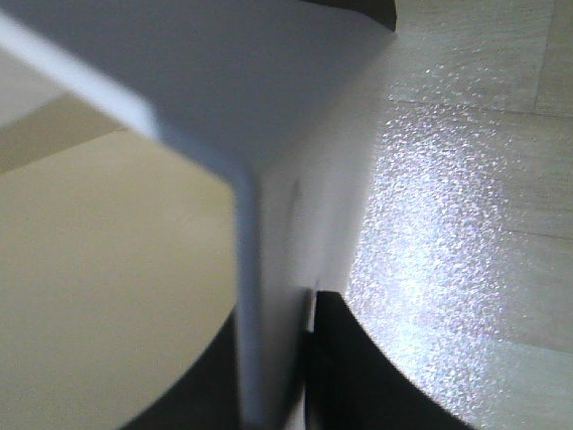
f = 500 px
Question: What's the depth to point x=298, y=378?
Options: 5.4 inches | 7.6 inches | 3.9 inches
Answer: 3.9 inches

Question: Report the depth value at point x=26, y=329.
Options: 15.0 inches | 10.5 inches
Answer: 10.5 inches

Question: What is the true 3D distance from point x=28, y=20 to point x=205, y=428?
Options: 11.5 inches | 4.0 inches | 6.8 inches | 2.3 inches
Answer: 2.3 inches

